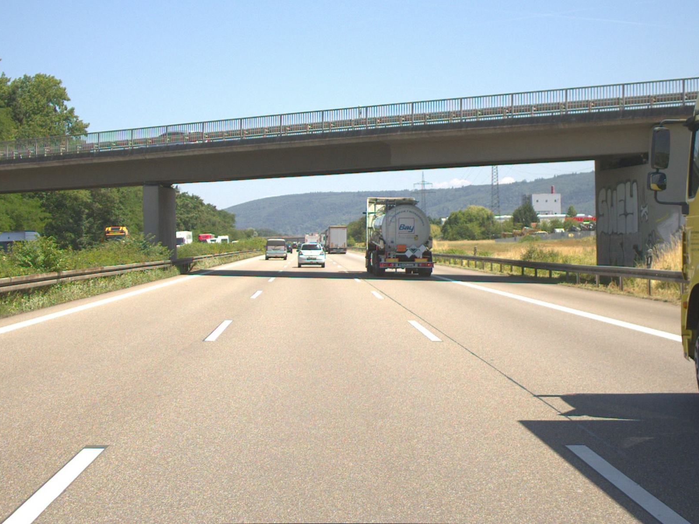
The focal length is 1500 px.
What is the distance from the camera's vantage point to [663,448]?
444 inches

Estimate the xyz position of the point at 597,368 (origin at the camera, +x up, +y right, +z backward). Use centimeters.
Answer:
(-128, 300, -1815)

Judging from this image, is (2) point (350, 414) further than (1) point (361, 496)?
Yes

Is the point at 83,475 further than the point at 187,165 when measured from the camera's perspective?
No

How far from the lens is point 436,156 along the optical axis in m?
64.6

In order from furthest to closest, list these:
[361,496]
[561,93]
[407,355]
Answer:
1. [561,93]
2. [407,355]
3. [361,496]

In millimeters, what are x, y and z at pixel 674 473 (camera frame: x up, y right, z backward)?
(-1403, 2174, -10048)

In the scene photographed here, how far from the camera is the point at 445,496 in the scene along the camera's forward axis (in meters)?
9.11

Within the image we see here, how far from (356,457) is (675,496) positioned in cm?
240

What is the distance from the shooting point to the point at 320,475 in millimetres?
9963

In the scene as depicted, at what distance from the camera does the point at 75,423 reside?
1249 centimetres

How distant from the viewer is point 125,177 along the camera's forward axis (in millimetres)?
77781

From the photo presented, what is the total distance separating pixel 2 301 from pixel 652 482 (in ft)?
78.8

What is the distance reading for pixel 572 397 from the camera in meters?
14.8

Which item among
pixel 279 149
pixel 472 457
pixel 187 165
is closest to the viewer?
pixel 472 457

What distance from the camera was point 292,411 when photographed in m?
13.5

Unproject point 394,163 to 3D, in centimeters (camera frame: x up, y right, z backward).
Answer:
(434, 199, -6615)

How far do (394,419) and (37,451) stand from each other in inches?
133

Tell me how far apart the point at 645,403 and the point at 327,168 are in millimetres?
54953

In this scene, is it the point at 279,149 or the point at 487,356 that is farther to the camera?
the point at 279,149

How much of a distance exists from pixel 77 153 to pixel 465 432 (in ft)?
221

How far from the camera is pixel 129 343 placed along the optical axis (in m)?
22.2

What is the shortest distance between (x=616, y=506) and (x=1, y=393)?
309 inches
